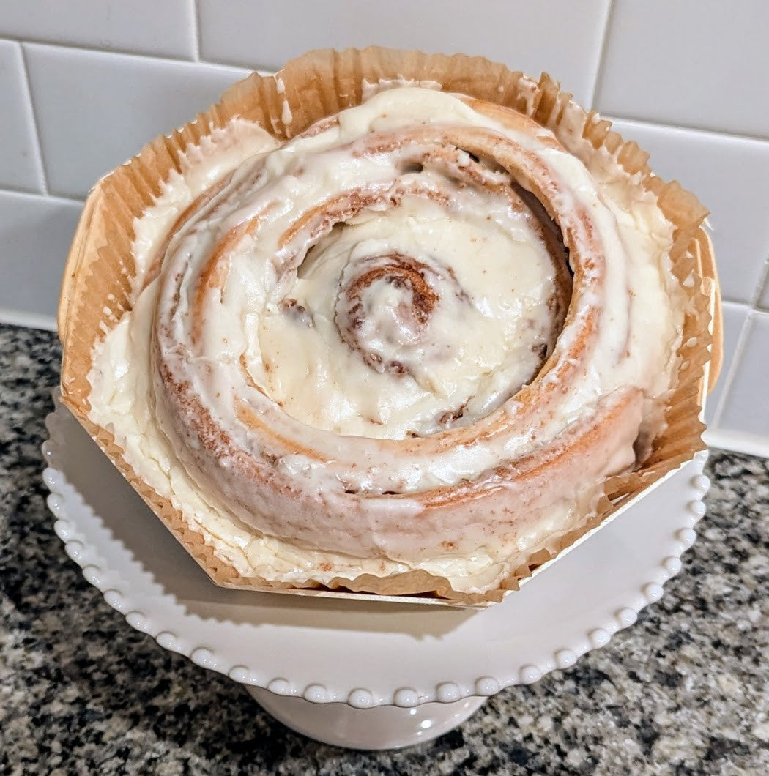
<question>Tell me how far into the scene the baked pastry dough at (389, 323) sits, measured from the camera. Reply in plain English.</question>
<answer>Its depth is about 51.4 centimeters.</answer>
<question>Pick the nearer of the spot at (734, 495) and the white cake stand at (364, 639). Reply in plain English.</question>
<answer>It looks like the white cake stand at (364, 639) is nearer.</answer>
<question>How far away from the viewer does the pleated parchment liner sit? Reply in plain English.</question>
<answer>That's 58.0 centimeters.</answer>
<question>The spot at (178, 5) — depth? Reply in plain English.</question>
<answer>That's 60.6 centimeters.</answer>
